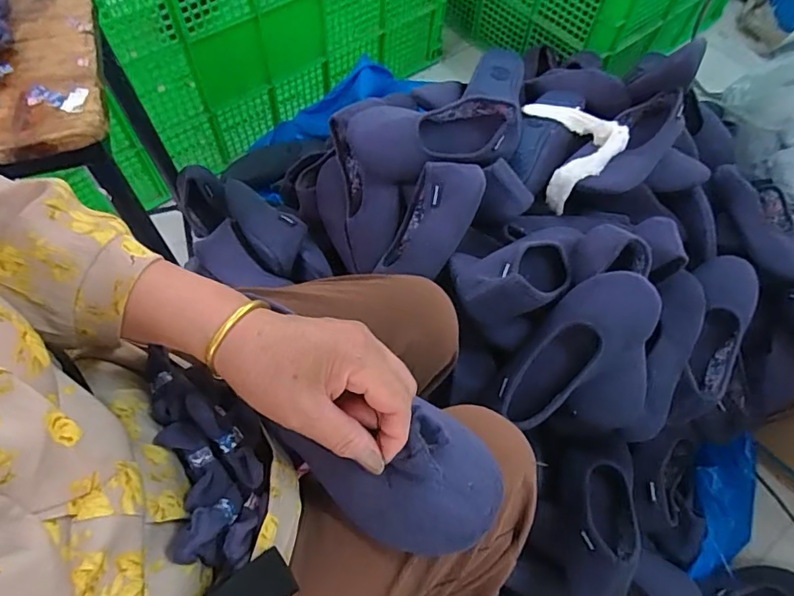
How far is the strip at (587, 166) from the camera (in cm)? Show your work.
Edges: (558, 105), (558, 215)
Physical span parallel to the image plane ~ 16.4 cm
Span in the image = 215 - 105 = 110 px
Focal length ~ 490 px
Depth = focal length * physical span / span in the image = 490 * 16.4 / 110 = 73.1 cm
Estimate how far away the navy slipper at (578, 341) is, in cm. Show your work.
Edges: (499, 386), (646, 386)
Physical span parallel to the image plane ~ 17.4 cm
Span in the image = 646 - 499 = 147 px
Depth = focal length * physical span / span in the image = 490 * 17.4 / 147 = 58.0 cm
